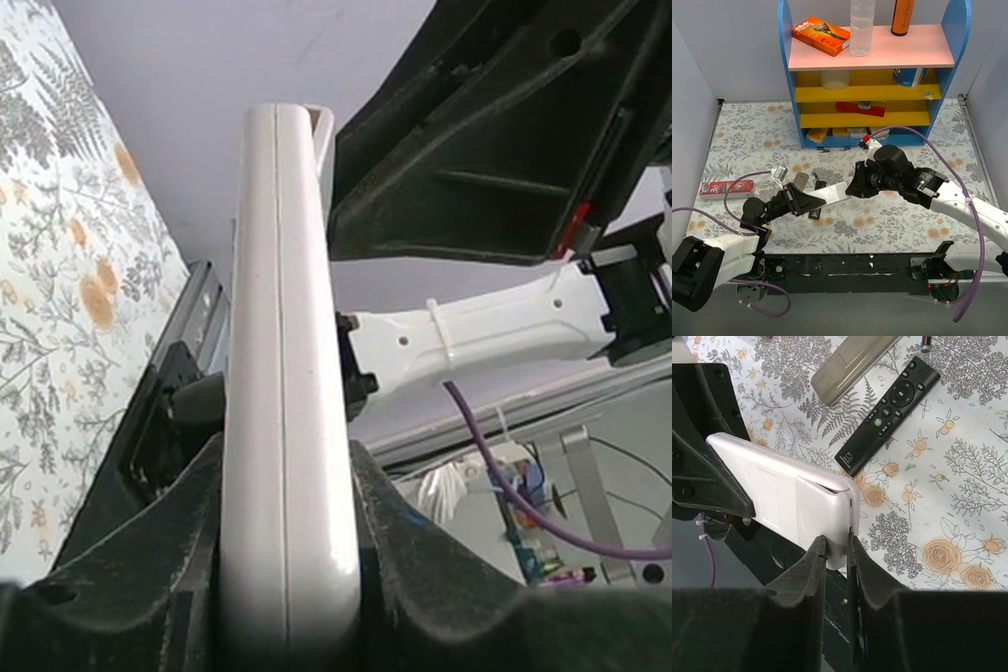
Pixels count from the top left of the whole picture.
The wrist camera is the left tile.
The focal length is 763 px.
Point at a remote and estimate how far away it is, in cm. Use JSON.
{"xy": [282, 374], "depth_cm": 10.6}
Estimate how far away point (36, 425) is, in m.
0.40
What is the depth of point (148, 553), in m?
0.09
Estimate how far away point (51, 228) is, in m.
0.50
